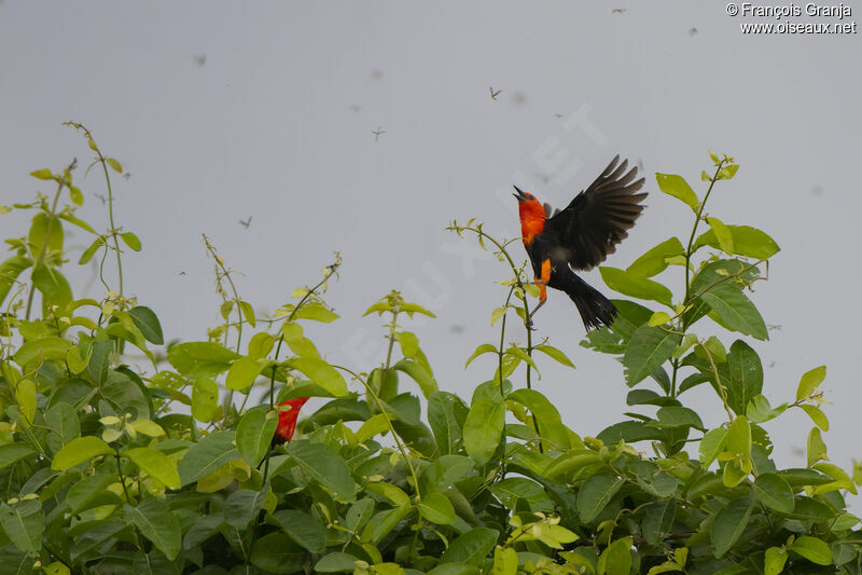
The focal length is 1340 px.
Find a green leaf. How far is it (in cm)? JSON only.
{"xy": [742, 242], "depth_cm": 158.1}
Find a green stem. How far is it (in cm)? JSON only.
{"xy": [279, 348], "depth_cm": 143.1}
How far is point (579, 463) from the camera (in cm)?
148.9
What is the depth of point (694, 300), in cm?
156.4
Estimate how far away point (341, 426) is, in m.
1.591
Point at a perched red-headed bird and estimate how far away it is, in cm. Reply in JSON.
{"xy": [581, 237], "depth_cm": 203.8}
